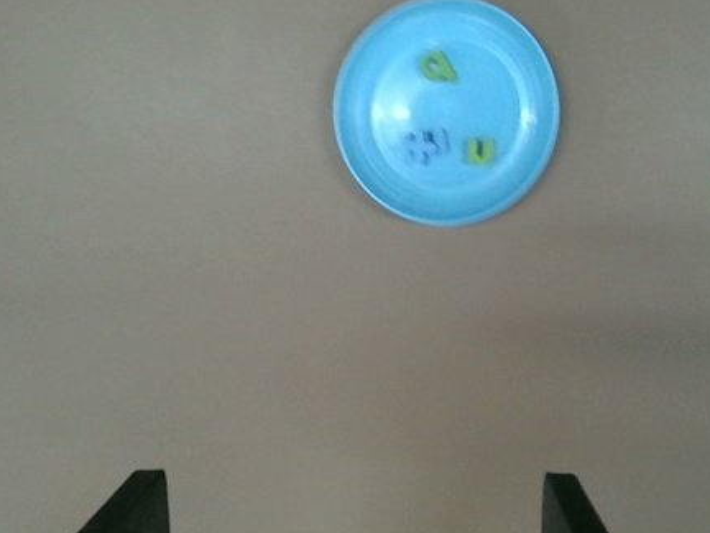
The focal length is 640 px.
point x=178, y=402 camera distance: 67.3 centimetres.
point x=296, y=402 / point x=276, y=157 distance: 24.7 centimetres.
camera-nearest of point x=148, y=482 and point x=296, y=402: Point x=148, y=482.
